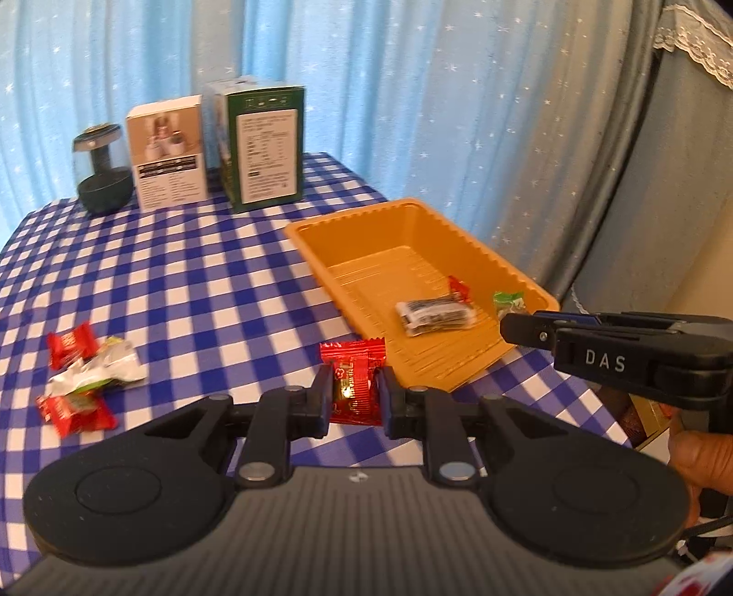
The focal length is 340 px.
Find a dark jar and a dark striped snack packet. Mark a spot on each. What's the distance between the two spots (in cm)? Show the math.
Dark jar: pixel (102, 172), depth: about 48.5 cm
Dark striped snack packet: pixel (435, 314), depth: about 36.4 cm
Offset in the image plane: about 61.8 cm
Depth offset = 48.5 - 36.4 = 12.1 cm
Total distance = sqrt(offset in the image plane^2 + depth offset^2) = sqrt(61.8^2 + 12.1^2) = 63.0 cm
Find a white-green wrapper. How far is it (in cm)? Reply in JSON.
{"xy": [99, 372], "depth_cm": 25.8}
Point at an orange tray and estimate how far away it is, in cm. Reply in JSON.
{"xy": [321, 238], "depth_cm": 42.2}
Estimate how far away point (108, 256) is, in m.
0.415
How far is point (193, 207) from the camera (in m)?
0.540
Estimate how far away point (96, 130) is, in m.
0.431
